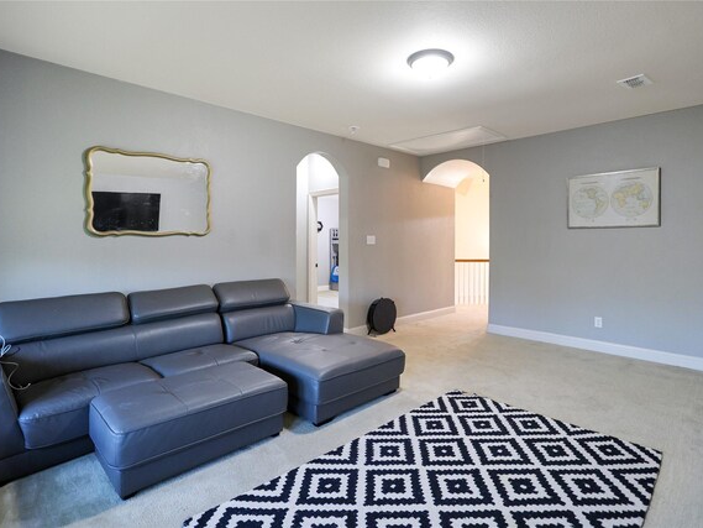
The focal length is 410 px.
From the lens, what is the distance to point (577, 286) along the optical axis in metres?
4.57

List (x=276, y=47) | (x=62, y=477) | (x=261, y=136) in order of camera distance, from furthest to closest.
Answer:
(x=261, y=136)
(x=276, y=47)
(x=62, y=477)

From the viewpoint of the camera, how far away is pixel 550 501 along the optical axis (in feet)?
6.29

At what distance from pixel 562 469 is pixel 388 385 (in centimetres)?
130

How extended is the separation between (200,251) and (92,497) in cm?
211

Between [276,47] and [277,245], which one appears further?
[277,245]

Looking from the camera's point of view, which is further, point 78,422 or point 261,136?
point 261,136

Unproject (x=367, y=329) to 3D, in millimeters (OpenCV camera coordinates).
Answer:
(206, 834, 5239)

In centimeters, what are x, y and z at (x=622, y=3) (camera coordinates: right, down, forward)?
(140, -134, 210)

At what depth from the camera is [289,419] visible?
2.81 metres

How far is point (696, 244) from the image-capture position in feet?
12.4

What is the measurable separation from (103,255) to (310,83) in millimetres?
2062

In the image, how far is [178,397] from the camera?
220 cm

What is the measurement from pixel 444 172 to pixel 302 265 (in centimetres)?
253

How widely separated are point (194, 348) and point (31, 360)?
100 cm

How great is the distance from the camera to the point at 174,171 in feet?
11.6

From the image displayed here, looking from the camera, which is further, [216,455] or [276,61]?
[276,61]

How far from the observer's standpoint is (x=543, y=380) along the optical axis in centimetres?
352

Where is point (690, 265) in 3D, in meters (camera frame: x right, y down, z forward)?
(3.18, 0.01, 3.82)

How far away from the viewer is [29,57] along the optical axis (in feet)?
9.23

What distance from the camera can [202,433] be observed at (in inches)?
84.8

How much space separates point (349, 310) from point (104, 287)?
2.68 meters

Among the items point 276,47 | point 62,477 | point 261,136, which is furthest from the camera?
point 261,136
